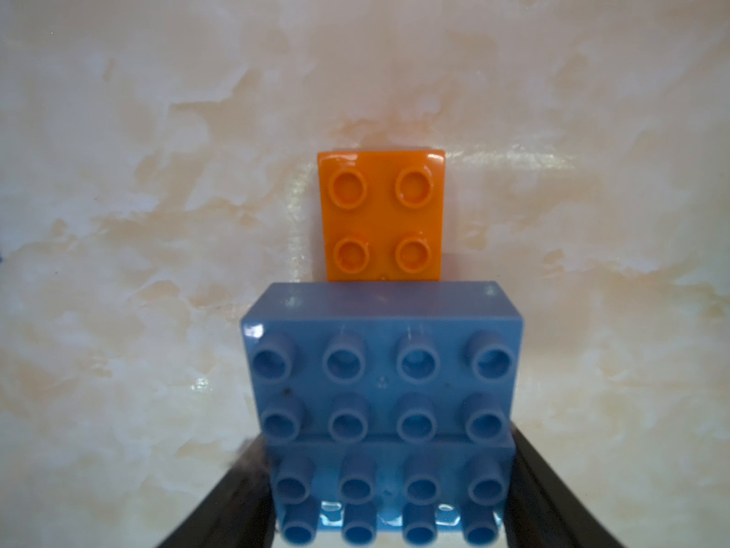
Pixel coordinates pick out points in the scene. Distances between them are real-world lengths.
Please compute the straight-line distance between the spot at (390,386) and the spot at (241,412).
8.1 centimetres
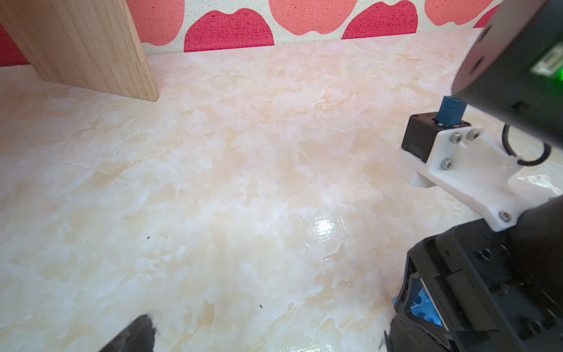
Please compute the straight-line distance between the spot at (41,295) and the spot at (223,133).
25.1 centimetres
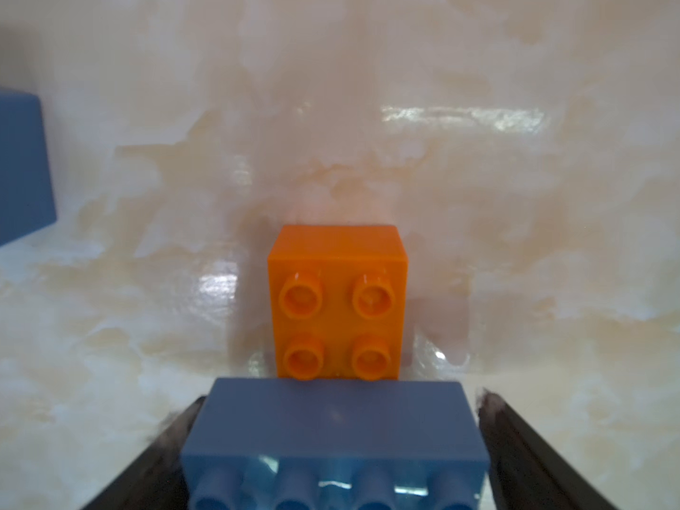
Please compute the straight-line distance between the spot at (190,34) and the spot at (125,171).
3.7 centimetres
